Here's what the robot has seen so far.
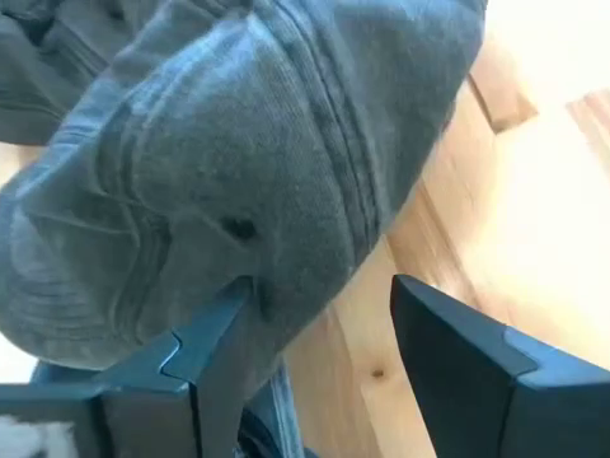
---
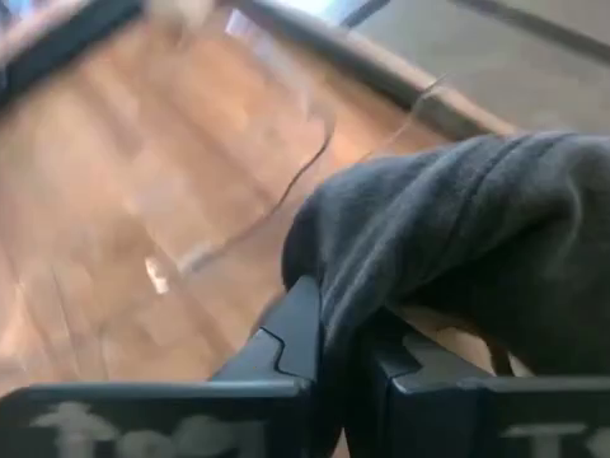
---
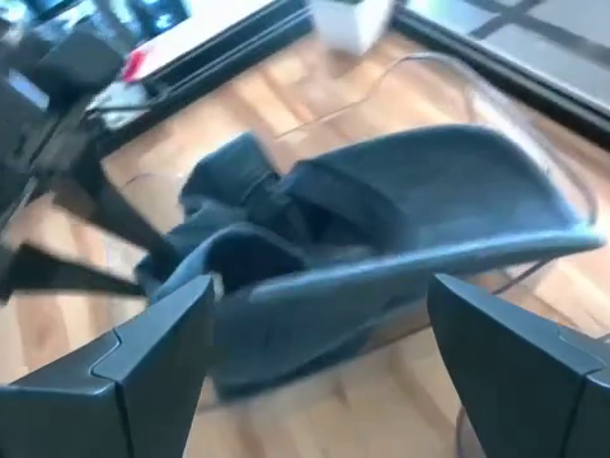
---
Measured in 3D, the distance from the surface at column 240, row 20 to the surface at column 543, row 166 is forty centimetres.
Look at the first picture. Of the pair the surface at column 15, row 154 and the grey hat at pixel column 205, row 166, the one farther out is the surface at column 15, row 154.
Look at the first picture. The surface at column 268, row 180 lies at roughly ten centimetres from the camera.
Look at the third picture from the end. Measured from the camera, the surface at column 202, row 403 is six centimetres away.
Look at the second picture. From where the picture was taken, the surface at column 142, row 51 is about forty-eight centimetres away.
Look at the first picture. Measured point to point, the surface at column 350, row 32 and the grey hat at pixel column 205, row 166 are five centimetres apart.
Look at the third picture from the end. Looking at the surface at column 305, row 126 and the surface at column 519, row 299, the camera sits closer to the surface at column 305, row 126.
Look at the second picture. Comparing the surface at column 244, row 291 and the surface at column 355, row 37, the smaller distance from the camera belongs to the surface at column 244, row 291.
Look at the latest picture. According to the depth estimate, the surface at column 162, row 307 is eight centimetres from the camera.
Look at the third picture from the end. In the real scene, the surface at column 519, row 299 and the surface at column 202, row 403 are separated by thirteen centimetres, point to point.
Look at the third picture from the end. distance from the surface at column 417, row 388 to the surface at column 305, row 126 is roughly six centimetres
